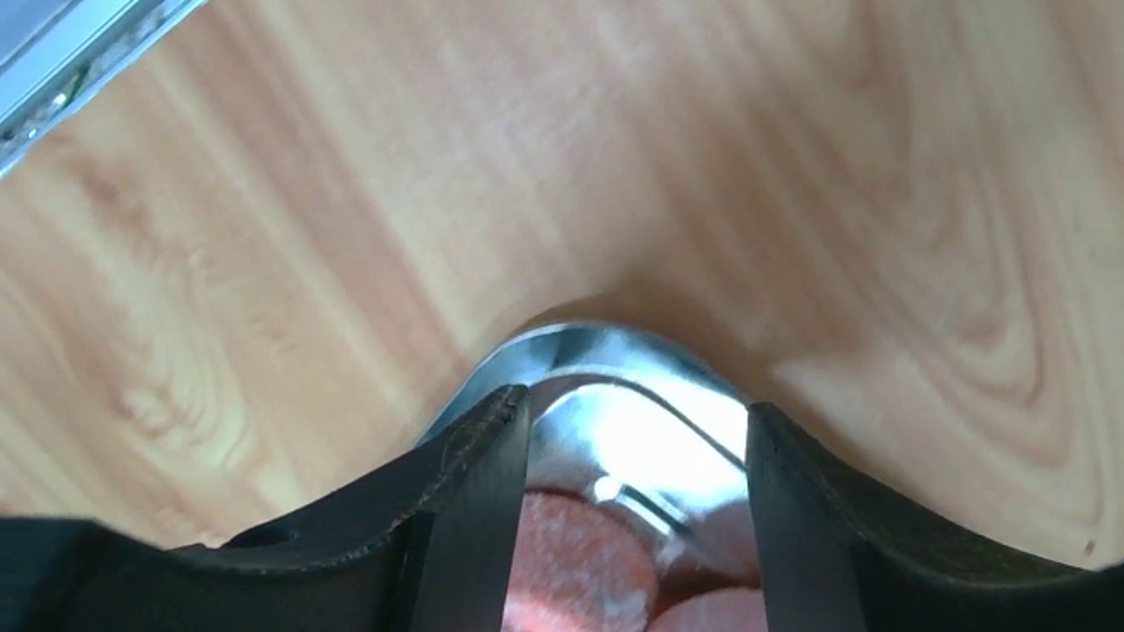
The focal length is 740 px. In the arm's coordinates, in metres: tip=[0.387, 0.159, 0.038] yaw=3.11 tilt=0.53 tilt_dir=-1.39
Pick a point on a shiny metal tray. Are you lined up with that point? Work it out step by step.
Shiny metal tray: at (639, 416)
Spot straight below the gripper: (647, 378)
Offset right in the image ≈ -0.003 m
Offset up in the image ≈ -0.012 m
Image right, in the arm's axes = (cos(yaw), sin(yaw)) = (cos(3.11), sin(3.11)) = (-1.000, 0.032)
Image up, in the arm's axes = (-sin(yaw), cos(yaw)) = (-0.032, -1.000)
Move = offset right × image right + offset up × image up = -0.003 × (-1.000, 0.032) + (-0.012) × (-0.032, -1.000) = (0.003, 0.012) m
Goal = tip + move = (0.387, 0.159) + (0.003, 0.012) = (0.390, 0.171) m
Distance to move = √(0.003² + 0.012²) = 0.012 m
Lined up (within 0.02 m)? 0.012 < 0.02, so yes
